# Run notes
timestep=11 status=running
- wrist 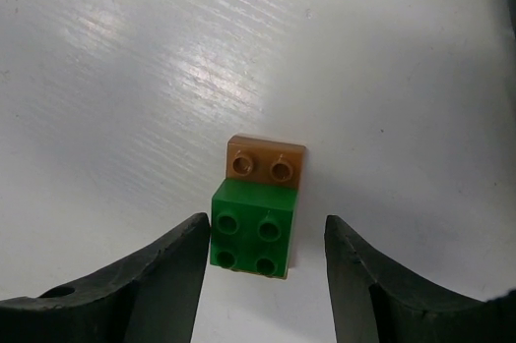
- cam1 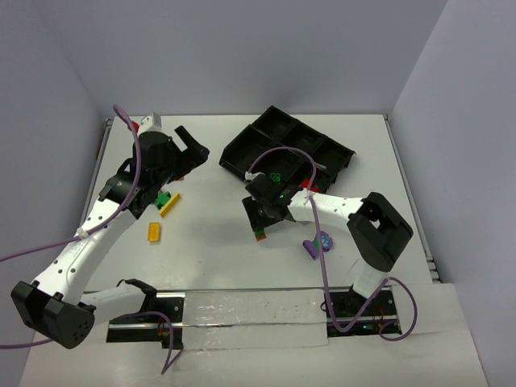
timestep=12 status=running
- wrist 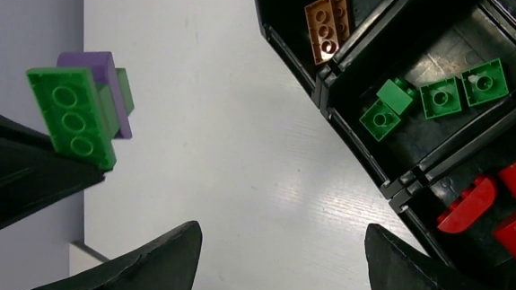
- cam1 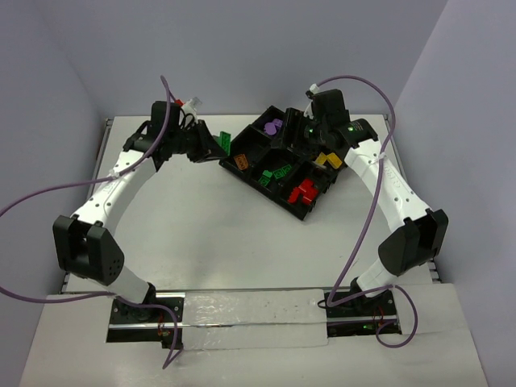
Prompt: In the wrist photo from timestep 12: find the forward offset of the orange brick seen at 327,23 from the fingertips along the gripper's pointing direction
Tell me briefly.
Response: 11.4 in ahead.

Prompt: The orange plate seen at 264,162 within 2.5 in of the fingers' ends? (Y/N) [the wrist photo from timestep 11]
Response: Y

